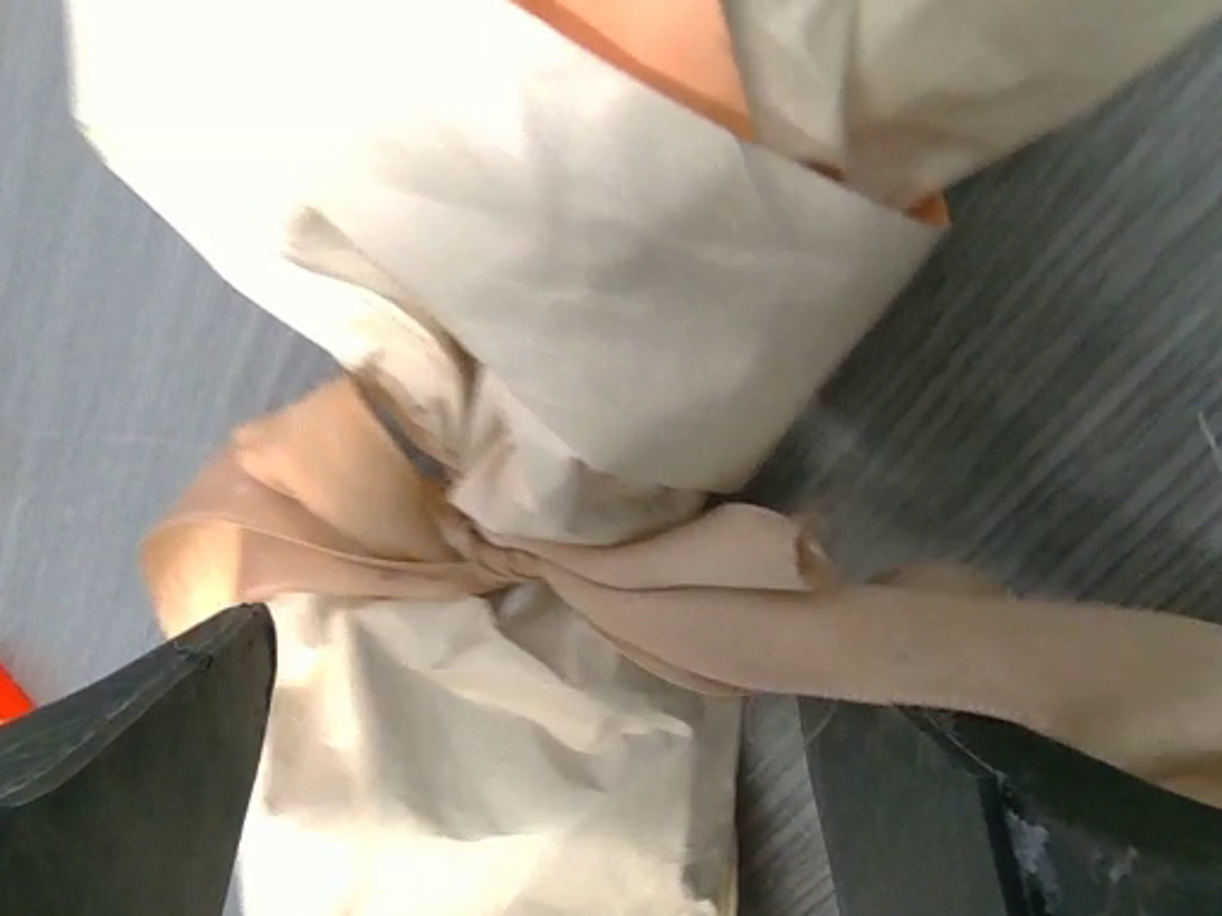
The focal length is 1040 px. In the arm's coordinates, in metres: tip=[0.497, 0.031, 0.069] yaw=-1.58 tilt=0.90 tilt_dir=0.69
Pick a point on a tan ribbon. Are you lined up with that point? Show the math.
Tan ribbon: at (1211, 706)
Spot straight below the gripper: (542, 641)
Error right in the picture ~ 0.081 m
Error up in the picture ~ 0.004 m
Picture right, in the arm's axes = (cos(yaw), sin(yaw)) = (cos(-1.58), sin(-1.58)) = (-0.009, -1.000)
Picture up, in the arm's axes = (-sin(yaw), cos(yaw)) = (1.000, -0.009)
Move = error right * picture right + error up * picture up = 0.081 * (-0.009, -1.000) + 0.004 * (1.000, -0.009) = (0.003, -0.081) m
Target = tip + move = (0.497, 0.031) + (0.003, -0.081) = (0.500, -0.050) m
Distance to move = sqrt(0.003**2 + (-0.081)**2) = 0.081 m
Lined up (within 0.02 m)? 0.081 >= 0.02, so no
